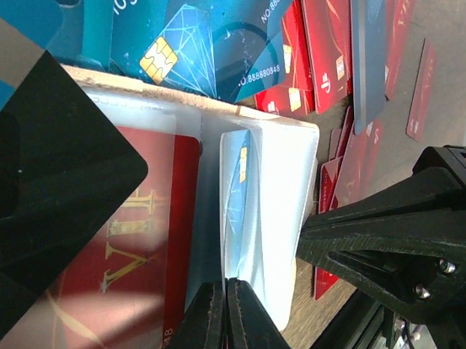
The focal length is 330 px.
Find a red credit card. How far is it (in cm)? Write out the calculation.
Pixel: (425, 78)
Opposite edges: (413, 138), (431, 45)
Apparent size = sqrt((431 - 413)^2 + (138 - 45)^2) = 95 px
Real size ≈ 8.8 cm
Depth = focal length * real size / apparent size = 330 * 8.8 / 95 = 30.6 cm
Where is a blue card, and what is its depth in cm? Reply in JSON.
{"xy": [200, 34], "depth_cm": 10.0}
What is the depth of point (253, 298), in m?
0.078
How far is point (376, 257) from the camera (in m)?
0.171
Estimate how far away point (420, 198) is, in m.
0.152
